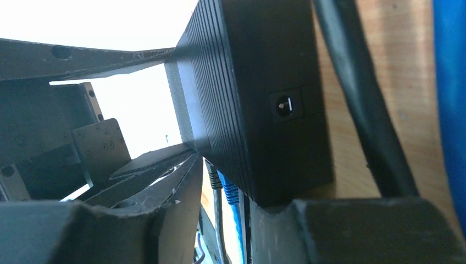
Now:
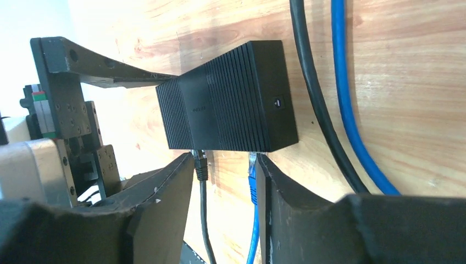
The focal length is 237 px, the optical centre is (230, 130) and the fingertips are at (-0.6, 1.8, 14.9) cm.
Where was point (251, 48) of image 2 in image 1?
[219, 3]
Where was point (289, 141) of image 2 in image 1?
[308, 182]
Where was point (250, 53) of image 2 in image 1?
[217, 11]
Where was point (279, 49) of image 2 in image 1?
[297, 3]
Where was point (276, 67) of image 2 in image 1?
[285, 36]
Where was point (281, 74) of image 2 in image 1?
[298, 49]
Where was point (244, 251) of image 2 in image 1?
out of view
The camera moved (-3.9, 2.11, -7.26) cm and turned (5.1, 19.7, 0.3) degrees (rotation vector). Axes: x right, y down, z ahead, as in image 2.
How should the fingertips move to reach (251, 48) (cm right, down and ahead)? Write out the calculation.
Match in image 1: (219, 3)
Lens distortion: small
With the camera's turn undone = (219, 3) rotated by (-5.1, -19.7, -0.3) degrees = (134, 21)
Shift in x = 134 - 251 = -117 px
Pixels from centre = 134 - 230 = -96 px
Depth = (focal length * move right - pixels from centre * move ahead) / shift = (237 * (-3.9) - (-96) * (-7.26)) / (-117) = (-924.3 - 696.96) / (-117) = -1621.26 / (-117) = 13.9 cm
Right of the camera = (x - centre x) * depth / focal length = (251 - 230) * 13.9 / 237 = 1.2 cm
Down from the camera = (y - centre y) * depth / focal length = (48 - 130) * 13.9 / 237 = -4.8 cm
Offset = (right, down, depth) - fingertips = (1.2, -4.8, 13.9) - (-0.6, 1.8, 14.9) = (1.8, -6.6, -1.0) cm
Between the fingers? no
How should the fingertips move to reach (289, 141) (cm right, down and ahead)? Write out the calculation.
Match in image 1: (308, 182)
Lens distortion: small
With the camera's turn undone = (308, 182) rotated by (-5.1, -19.7, -0.3) degrees = (225, 201)
Shift in x = 225 - 289 = -64 px
Pixels from centre = 225 - 230 = -5 px
Depth = (focal length * move right - pixels from centre * move ahead) / shift = (237 * (-3.9) - (-5) * (-7.26)) / (-64) = (-924.3 - 36.3) / (-64) = -960.6 / (-64) = 15.0 cm
Right of the camera = (x - centre x) * depth / focal length = (289 - 230) * 15.0 / 237 = 3.7 cm
Down from the camera = (y - centre y) * depth / focal length = (141 - 130) * 15.0 / 237 = 0.7 cm
Offset = (right, down, depth) - fingertips = (3.7, 0.7, 15.0) - (-0.6, 1.8, 14.9) = (4.3, -1.1, 0.1) cm
Between the fingers? maybe
